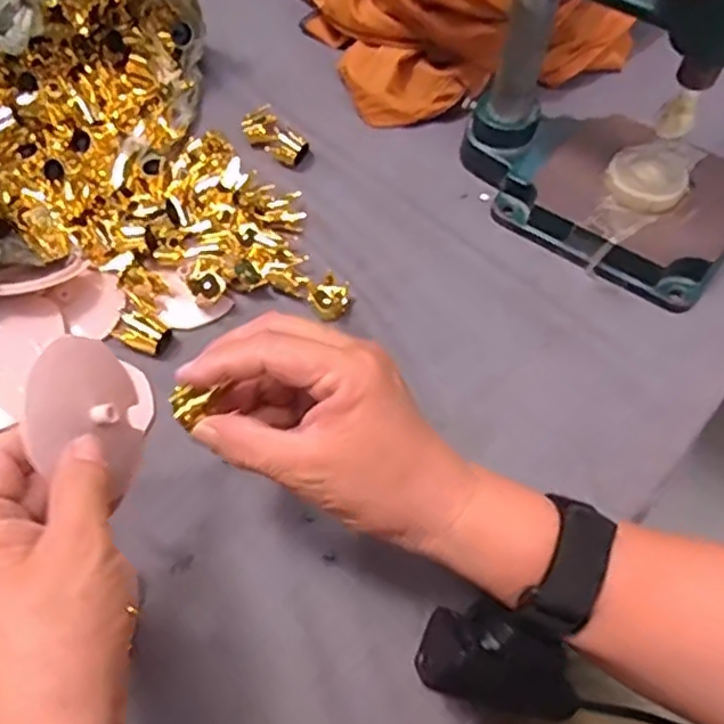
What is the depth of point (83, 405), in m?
0.328
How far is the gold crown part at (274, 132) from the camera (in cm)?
59.5
